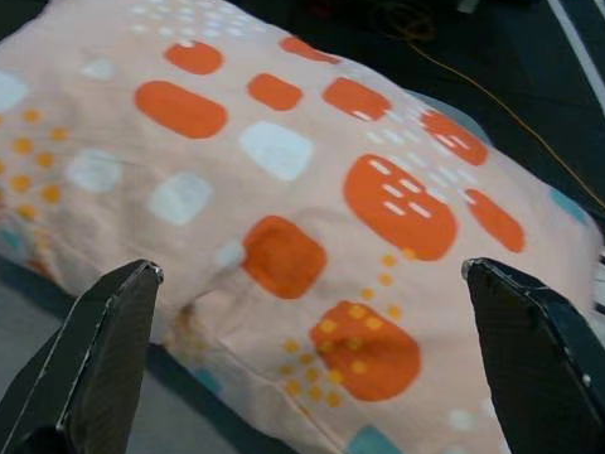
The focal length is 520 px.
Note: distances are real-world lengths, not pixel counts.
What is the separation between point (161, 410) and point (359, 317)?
0.640 ft

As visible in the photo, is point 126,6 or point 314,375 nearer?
point 314,375

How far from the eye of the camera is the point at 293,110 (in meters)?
0.443

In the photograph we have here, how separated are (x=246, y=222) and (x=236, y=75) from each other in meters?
0.161

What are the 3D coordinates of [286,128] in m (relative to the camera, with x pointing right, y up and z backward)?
(-0.012, 0.082, -0.429)

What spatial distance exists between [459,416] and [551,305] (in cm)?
29.0

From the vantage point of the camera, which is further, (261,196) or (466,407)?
(261,196)

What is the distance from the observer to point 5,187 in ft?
1.280

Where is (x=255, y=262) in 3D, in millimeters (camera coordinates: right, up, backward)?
(-34, -27, -374)

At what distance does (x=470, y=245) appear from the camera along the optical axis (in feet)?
1.317

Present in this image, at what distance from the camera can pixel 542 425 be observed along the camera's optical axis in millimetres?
81

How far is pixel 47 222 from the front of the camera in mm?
384

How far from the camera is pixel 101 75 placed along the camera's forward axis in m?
0.435

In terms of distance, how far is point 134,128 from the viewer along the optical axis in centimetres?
40.8

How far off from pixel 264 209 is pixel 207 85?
14.0 cm

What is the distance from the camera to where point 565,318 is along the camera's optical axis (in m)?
0.084

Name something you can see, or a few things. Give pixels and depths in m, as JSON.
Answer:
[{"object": "pillow", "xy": [289, 175], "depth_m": 0.402}]

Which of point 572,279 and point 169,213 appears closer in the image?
point 169,213
